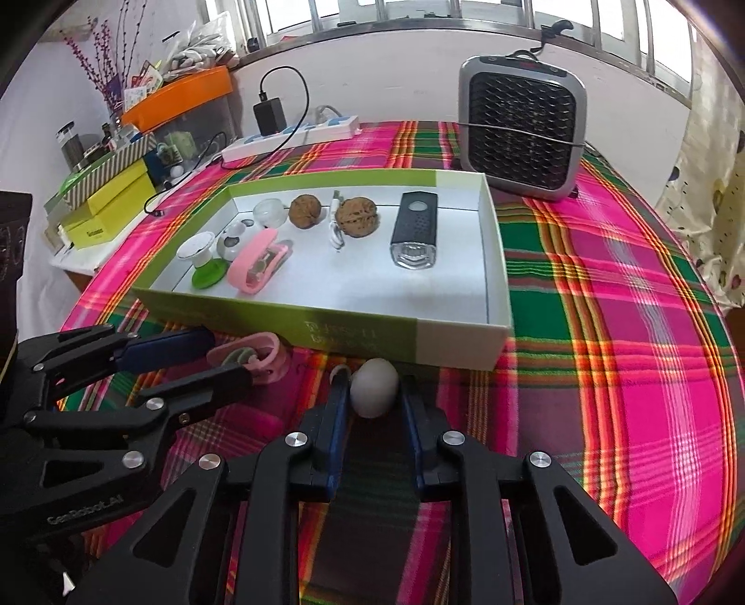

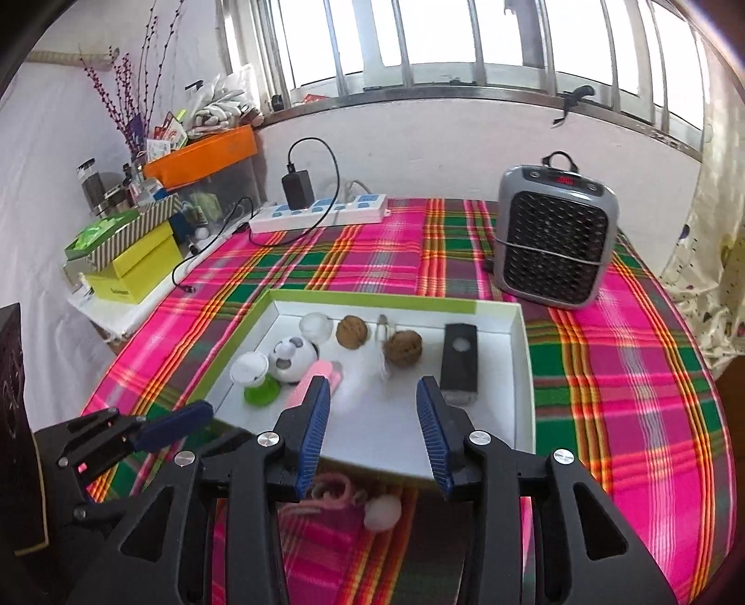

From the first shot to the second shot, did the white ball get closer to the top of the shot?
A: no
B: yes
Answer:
A
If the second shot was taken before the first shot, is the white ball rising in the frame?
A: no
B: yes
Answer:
B
